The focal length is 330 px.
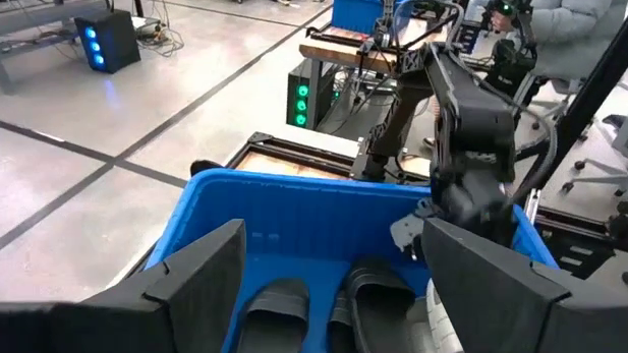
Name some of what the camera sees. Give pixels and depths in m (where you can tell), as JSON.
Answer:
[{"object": "seated person", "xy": [584, 34]}, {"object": "bin", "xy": [288, 196], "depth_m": 0.544}]

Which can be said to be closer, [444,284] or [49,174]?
[444,284]

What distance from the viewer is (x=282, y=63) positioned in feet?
12.16

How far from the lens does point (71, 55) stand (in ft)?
11.07

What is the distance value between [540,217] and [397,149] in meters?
0.41

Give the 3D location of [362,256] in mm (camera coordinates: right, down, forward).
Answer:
(87, 144, 591)

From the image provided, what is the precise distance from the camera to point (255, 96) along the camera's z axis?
10.079ft

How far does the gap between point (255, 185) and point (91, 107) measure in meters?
2.81

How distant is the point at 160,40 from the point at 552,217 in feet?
14.00

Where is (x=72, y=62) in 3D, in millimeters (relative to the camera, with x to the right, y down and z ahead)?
(-2418, -1142, 3260)

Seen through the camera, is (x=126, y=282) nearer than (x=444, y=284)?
Yes

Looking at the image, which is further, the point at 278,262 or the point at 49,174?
the point at 49,174

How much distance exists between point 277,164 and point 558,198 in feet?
7.50

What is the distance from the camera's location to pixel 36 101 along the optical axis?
8.770 ft

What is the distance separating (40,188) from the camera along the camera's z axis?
1.94 m

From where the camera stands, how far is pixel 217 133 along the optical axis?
8.378 ft

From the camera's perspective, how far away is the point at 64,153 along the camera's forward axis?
2.21 meters

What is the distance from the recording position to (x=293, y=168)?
35.60 inches
